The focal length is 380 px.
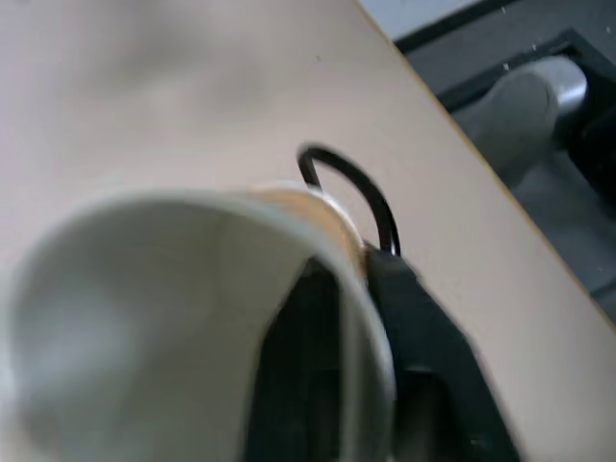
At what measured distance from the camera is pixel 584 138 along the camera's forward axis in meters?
0.362

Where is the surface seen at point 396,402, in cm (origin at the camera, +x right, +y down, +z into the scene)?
(1.4, 2.7, 5.9)

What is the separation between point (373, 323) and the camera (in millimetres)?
63

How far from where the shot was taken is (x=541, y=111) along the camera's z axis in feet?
1.195

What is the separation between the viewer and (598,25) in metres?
0.962

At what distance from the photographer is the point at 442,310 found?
67mm

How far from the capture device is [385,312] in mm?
64

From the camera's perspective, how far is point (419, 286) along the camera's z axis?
0.234 feet

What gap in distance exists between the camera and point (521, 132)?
0.387 meters

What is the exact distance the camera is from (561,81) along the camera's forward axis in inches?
13.80
